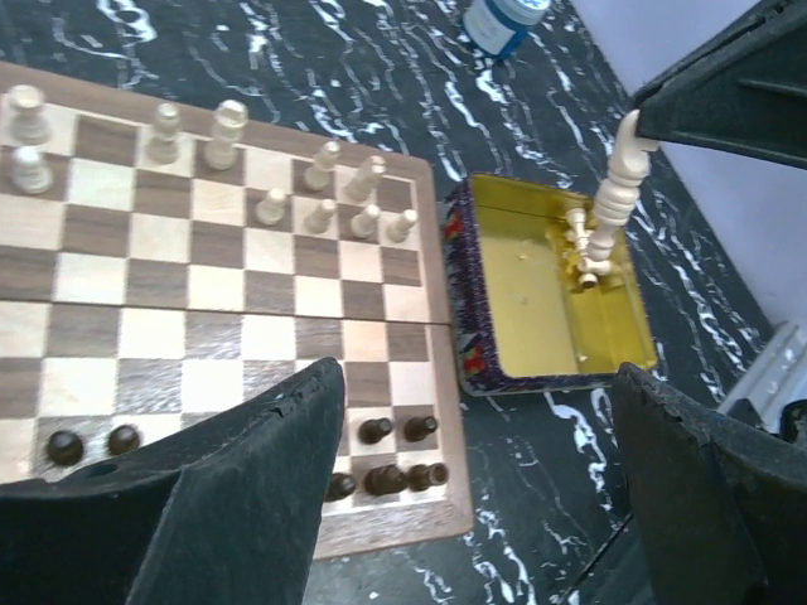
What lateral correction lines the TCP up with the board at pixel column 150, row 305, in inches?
7.2 inches to the left

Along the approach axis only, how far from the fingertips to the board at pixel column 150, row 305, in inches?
4.4 inches

